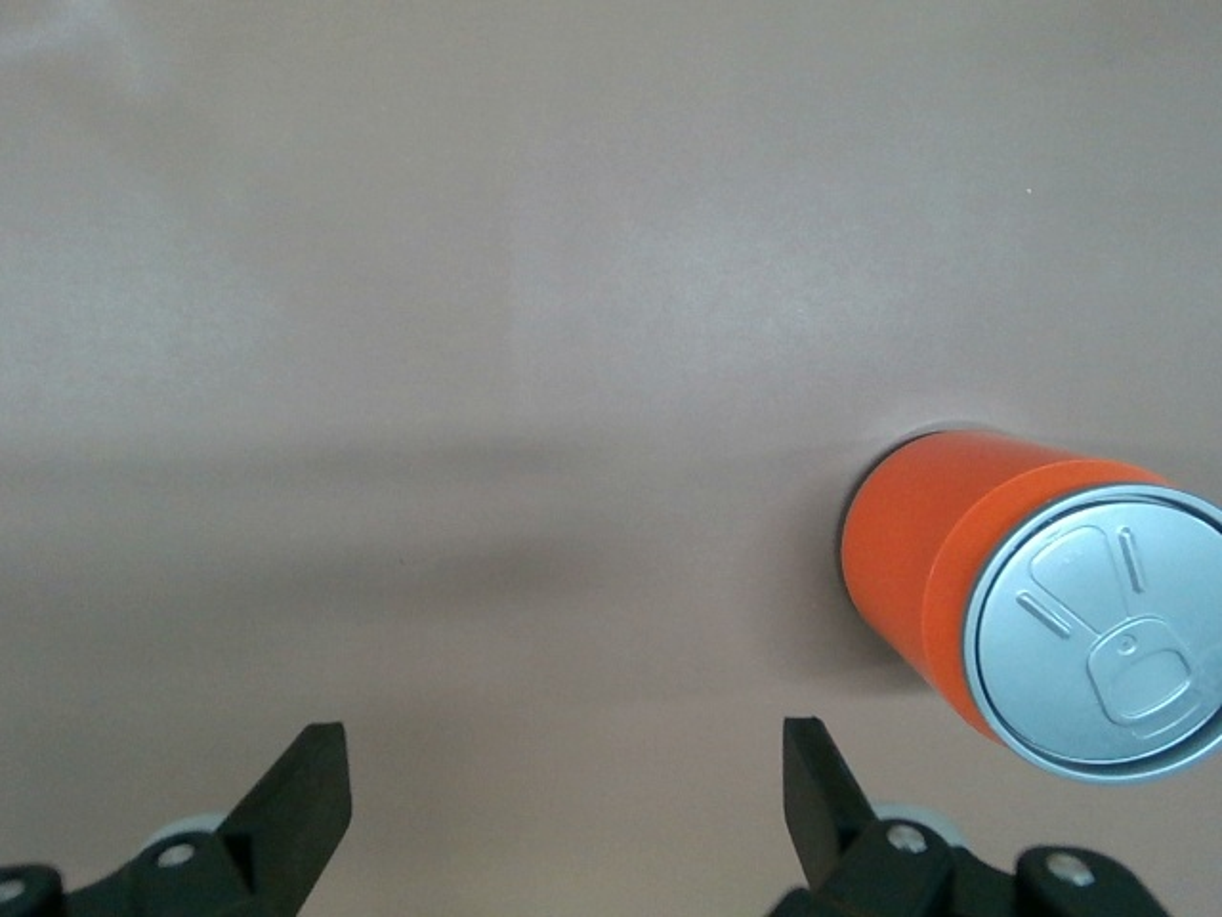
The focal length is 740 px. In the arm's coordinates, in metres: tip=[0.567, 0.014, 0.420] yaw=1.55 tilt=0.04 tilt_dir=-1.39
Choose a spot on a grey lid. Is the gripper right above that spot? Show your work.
Grey lid: at (1093, 639)
Spot straight below the gripper: (618, 471)
Error right in the picture ~ 0.253 m
Error up in the picture ~ -0.063 m
Picture right, in the arm's axes = (cos(yaw), sin(yaw)) = (cos(1.55), sin(1.55)) = (0.021, 1.000)
Picture up, in the arm's axes = (-sin(yaw), cos(yaw)) = (-1.000, 0.021)
Move = error right * picture right + error up * picture up = 0.253 * (0.021, 1.000) + (-0.063) * (-1.000, 0.021) = (0.068, 0.252) m
Goal = tip + move = (0.567, 0.014) + (0.068, 0.252) = (0.635, 0.266) m
Distance to move = sqrt(0.068**2 + 0.252**2) = 0.261 m
Lined up (within 0.02 m)? 0.261 >= 0.02, so no
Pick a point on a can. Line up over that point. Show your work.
Can: at (1041, 577)
Spot straight below the gripper: (618, 471)
Error right in the picture ~ 0.225 m
Error up in the picture ~ -0.029 m
Picture right, in the arm's axes = (cos(yaw), sin(yaw)) = (cos(1.55), sin(1.55)) = (0.021, 1.000)
Picture up, in the arm's axes = (-sin(yaw), cos(yaw)) = (-1.000, 0.021)
Move = error right * picture right + error up * picture up = 0.225 * (0.021, 1.000) + (-0.029) * (-1.000, 0.021) = (0.034, 0.224) m
Goal = tip + move = (0.567, 0.014) + (0.034, 0.224) = (0.601, 0.238) m
Distance to move = sqrt(0.034**2 + 0.224**2) = 0.227 m
Lined up before moving (within 0.02 m)? 0.227 >= 0.02, so no
